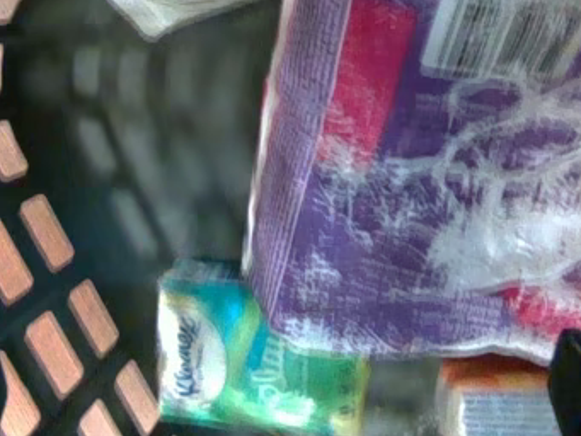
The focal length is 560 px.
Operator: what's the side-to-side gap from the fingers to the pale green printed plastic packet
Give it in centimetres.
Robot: left 1.5cm
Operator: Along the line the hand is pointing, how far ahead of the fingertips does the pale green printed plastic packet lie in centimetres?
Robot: 6.5cm
